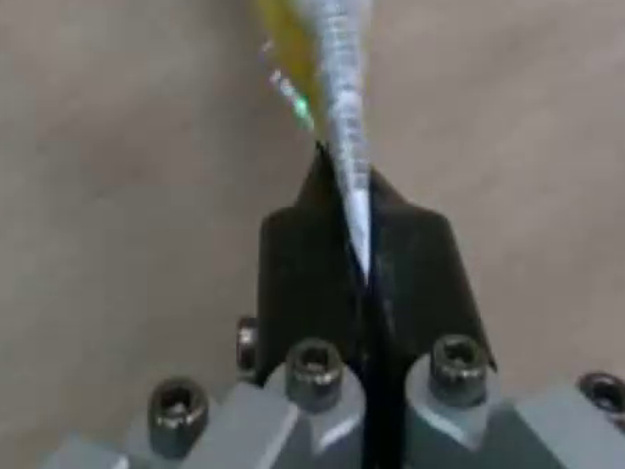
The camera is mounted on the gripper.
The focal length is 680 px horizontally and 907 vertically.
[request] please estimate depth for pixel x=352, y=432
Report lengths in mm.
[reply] about 92 mm
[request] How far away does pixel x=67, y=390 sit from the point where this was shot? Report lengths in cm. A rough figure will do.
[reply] about 13 cm
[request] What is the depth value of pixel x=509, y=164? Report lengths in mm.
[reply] about 176 mm
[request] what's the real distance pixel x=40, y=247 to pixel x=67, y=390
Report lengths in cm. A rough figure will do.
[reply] about 2 cm
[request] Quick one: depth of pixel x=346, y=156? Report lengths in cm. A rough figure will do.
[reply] about 12 cm
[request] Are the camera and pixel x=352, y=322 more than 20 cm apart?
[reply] nope
